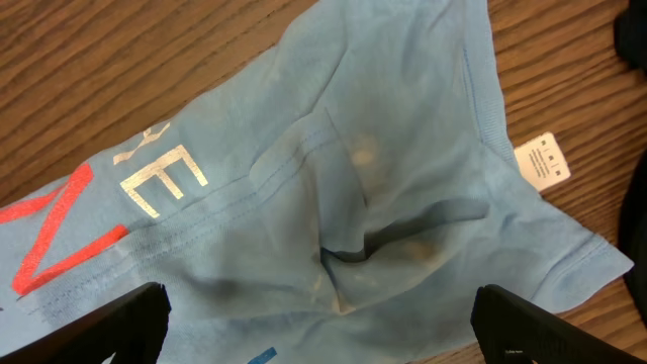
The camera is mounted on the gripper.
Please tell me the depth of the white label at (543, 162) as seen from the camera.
About 170 mm.

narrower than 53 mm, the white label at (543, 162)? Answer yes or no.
Yes.

